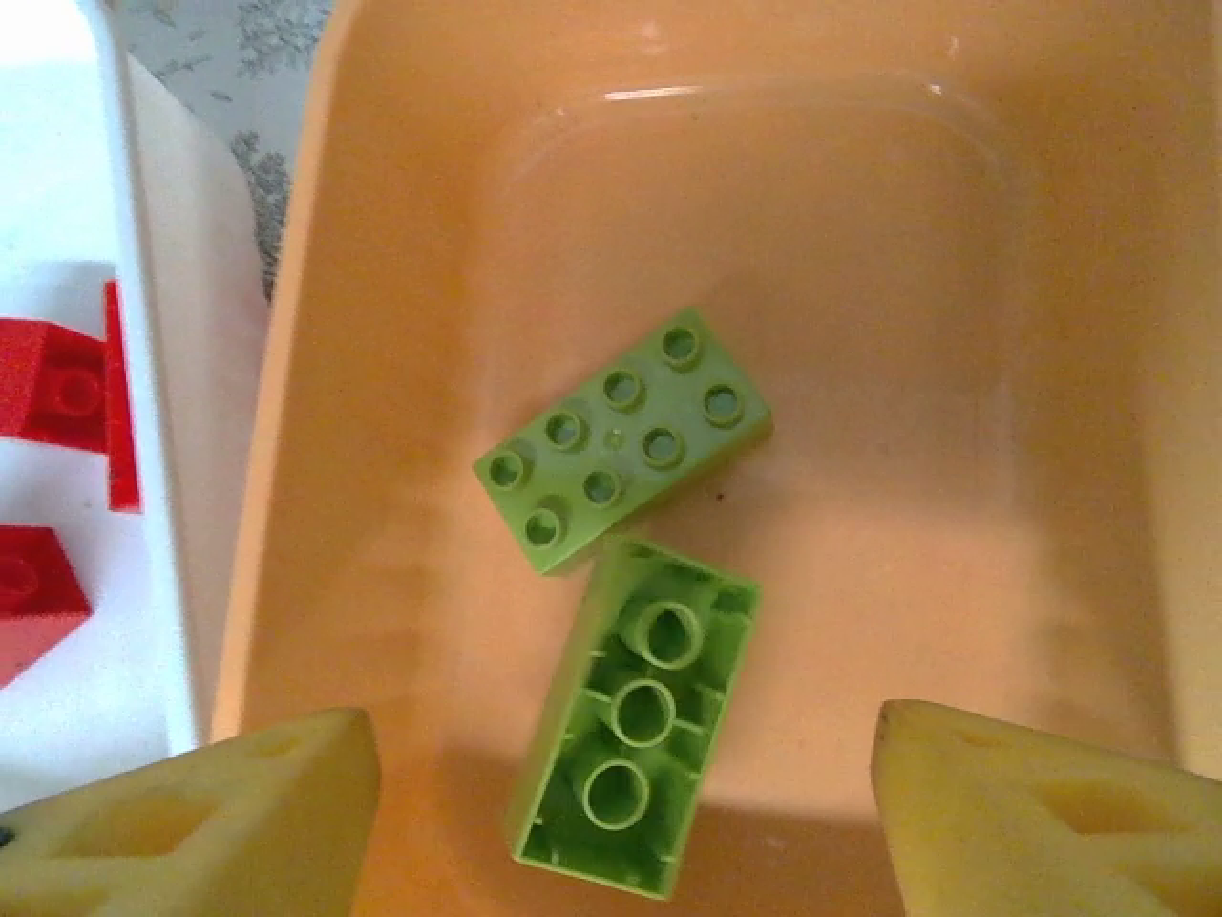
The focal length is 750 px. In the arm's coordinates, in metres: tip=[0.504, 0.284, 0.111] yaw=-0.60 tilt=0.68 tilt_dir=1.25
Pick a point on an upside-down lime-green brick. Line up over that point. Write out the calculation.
Upside-down lime-green brick: pixel (634, 717)
Going straight down, the gripper lands at: (685, 695)
Error right in the picture ≈ -0.009 m
Error up in the picture ≈ -0.004 m
Picture right, in the arm's axes = (cos(yaw), sin(yaw)) = (cos(-0.60), sin(-0.60)) = (0.825, -0.565)
Picture up, in the arm's axes = (-sin(yaw), cos(yaw)) = (0.565, 0.825)
Move = error right * picture right + error up * picture up = -0.009 * (0.825, -0.565) + (-0.004) * (0.565, 0.825) = (-0.010, 0.002) m
New position = tip + move = (0.504, 0.284) + (-0.010, 0.002) = (0.494, 0.286) m
Length of the move = sqrt((-0.010)^2 + 0.002^2) = 0.010 m
Lined up to begin with (within 0.02 m)? 0.010 < 0.02, so yes
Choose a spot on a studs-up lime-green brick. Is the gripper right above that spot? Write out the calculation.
Studs-up lime-green brick: pixel (627, 467)
Going straight down, the gripper lands at: (685, 695)
Error right in the picture ≈ -0.012 m
Error up in the picture ≈ 0.048 m
Picture right, in the arm's axes = (cos(yaw), sin(yaw)) = (cos(-0.60), sin(-0.60)) = (0.825, -0.565)
Picture up, in the arm's axes = (-sin(yaw), cos(yaw)) = (0.565, 0.825)
Move = error right * picture right + error up * picture up = -0.012 * (0.825, -0.565) + 0.048 * (0.565, 0.825) = (0.017, 0.046) m
New position = tip + move = (0.504, 0.284) + (0.017, 0.046) = (0.521, 0.330) m
Length of the move = sqrt(0.017^2 + 0.046^2) = 0.049 m
Lined up (within 0.02 m)? 0.049 >= 0.02, so no
